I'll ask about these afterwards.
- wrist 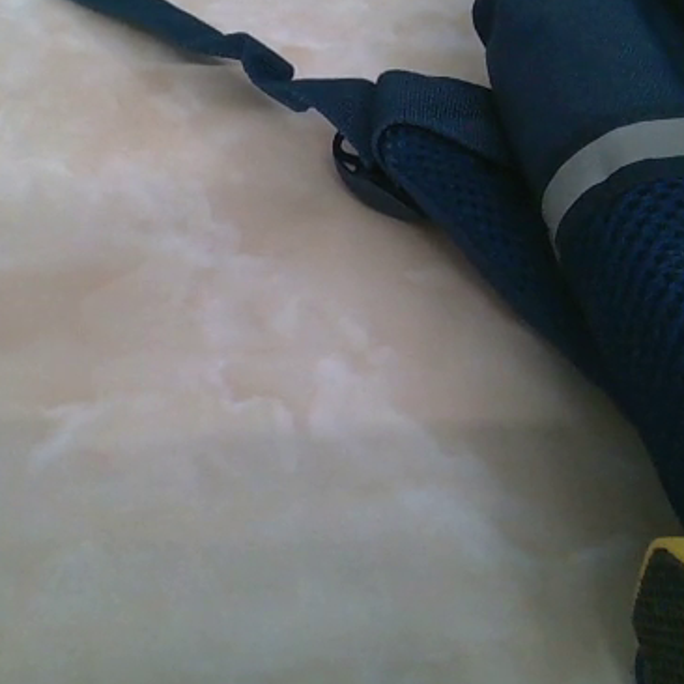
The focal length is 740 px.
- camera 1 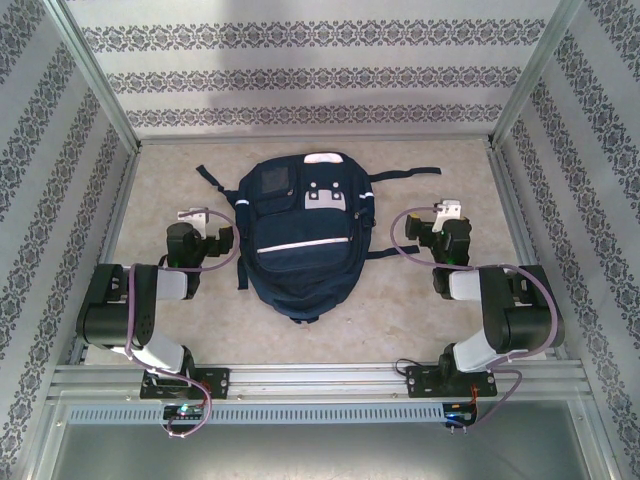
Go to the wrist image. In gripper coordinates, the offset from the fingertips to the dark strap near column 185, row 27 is 1 inch left, 2 inches up and 8 inches forward.
